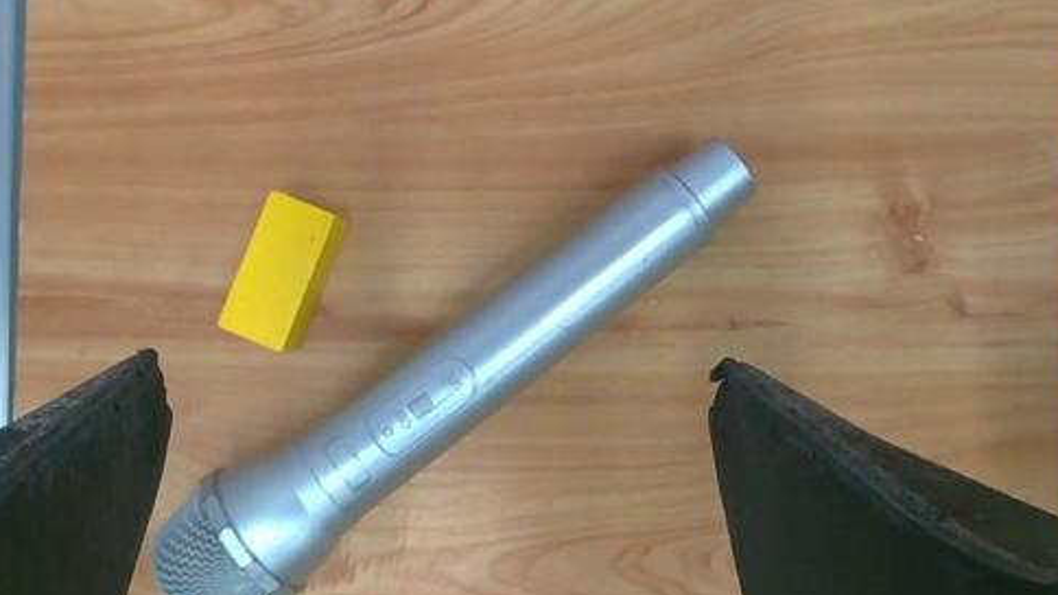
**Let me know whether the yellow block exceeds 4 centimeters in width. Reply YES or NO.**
NO.

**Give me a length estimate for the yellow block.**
It measures roughly 4.9 centimeters.

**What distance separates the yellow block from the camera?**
Approximately 31.9 centimeters.

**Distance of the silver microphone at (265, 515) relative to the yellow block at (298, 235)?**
Roughly 9.2 centimeters in a straight line.

